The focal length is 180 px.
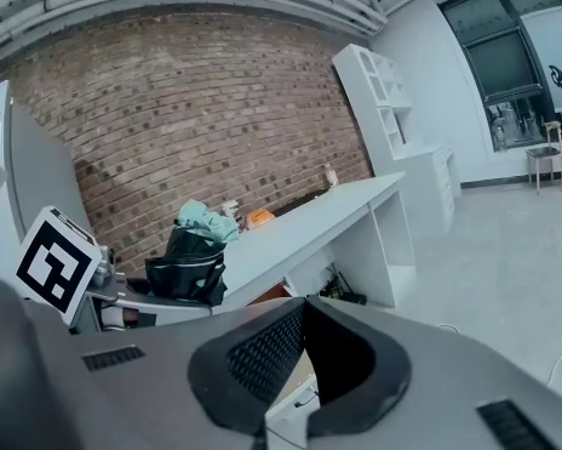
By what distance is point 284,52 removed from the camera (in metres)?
1.122

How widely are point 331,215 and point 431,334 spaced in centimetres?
66.4

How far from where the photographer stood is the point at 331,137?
1.372 m

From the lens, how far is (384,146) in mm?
1338

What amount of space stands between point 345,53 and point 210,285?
1.945 meters

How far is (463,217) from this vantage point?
1.229 meters

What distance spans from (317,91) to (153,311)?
5.614 feet

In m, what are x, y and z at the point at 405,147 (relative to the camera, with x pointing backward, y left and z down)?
(-1.570, -1.311, -0.817)

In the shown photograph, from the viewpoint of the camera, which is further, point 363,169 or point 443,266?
point 363,169

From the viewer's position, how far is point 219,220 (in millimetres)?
213

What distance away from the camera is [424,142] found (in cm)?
178.7

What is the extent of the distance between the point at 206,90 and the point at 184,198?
0.659m

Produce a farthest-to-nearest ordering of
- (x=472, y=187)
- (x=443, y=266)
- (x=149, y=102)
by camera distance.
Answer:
(x=472, y=187) > (x=443, y=266) > (x=149, y=102)

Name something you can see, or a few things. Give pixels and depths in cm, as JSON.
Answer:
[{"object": "umbrella", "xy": [196, 244], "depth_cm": 19.3}]

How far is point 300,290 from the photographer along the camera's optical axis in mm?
1091

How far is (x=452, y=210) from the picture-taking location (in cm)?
126.4

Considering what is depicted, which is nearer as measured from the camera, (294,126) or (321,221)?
(321,221)

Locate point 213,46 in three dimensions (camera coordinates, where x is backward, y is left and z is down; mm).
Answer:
(-887, 499, -1163)
